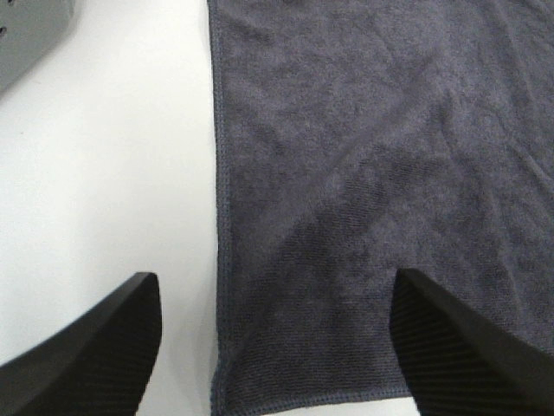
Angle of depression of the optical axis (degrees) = 63°
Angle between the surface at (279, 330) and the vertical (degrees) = 86°
